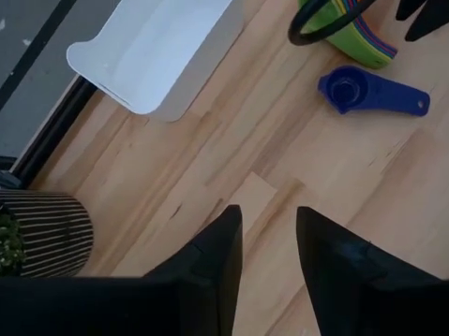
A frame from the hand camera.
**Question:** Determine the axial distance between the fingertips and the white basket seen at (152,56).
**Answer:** 35.2 centimeters

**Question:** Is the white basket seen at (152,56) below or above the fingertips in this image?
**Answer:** above

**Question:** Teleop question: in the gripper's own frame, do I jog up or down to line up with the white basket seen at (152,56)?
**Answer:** up

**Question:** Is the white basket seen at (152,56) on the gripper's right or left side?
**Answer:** left

